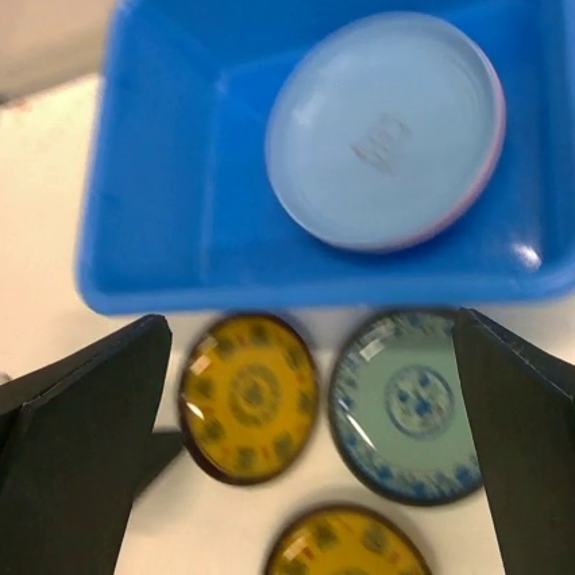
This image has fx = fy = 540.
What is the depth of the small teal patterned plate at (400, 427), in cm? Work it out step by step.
True size ≈ 14.2 cm
Edge pixels: (383, 314), (414, 504)
Size in pixels = √((414 - 383)² + (504 - 314)²) = 193 px
Depth = focal length · true size / size in pixels = 540 · 14.2 / 193 = 39.7 cm
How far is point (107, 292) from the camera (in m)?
0.415
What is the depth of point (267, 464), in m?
0.446
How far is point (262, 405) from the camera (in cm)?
46.1
